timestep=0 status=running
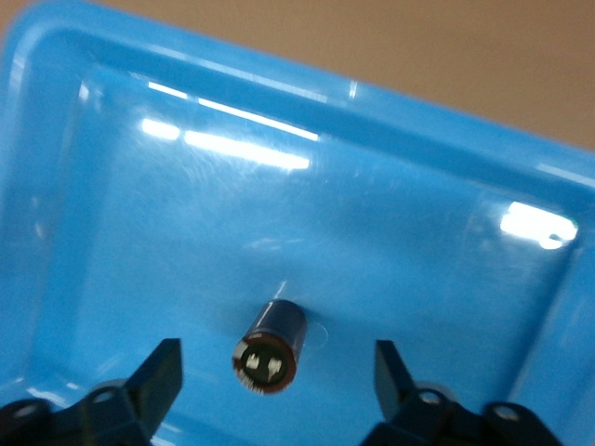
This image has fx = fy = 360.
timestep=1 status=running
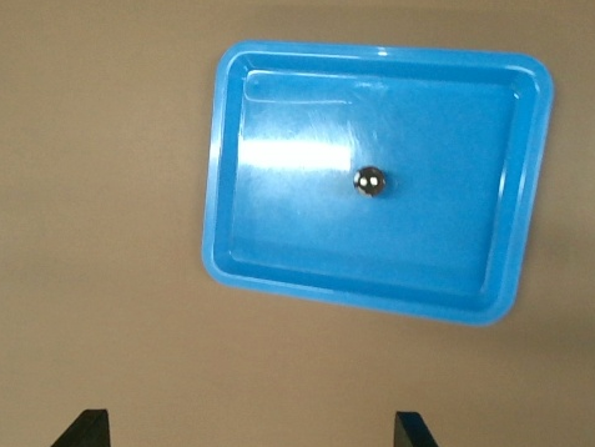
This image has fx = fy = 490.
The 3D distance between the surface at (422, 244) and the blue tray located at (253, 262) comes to 19.0 cm.
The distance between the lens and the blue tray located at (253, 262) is 56.3 cm.
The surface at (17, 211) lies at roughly 61.9 cm from the camera.
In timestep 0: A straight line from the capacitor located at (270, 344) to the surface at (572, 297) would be 15.4 cm long.
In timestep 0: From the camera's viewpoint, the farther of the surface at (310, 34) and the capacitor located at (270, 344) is the surface at (310, 34).
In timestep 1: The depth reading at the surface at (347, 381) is 55.4 cm.
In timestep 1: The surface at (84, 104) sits 58.8 cm from the camera.
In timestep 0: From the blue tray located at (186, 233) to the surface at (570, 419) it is 22.1 cm.
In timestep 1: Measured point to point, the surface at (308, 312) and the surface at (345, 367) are 7.6 cm apart.
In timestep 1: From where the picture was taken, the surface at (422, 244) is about 52.5 cm away.
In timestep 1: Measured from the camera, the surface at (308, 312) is 55.6 cm away.
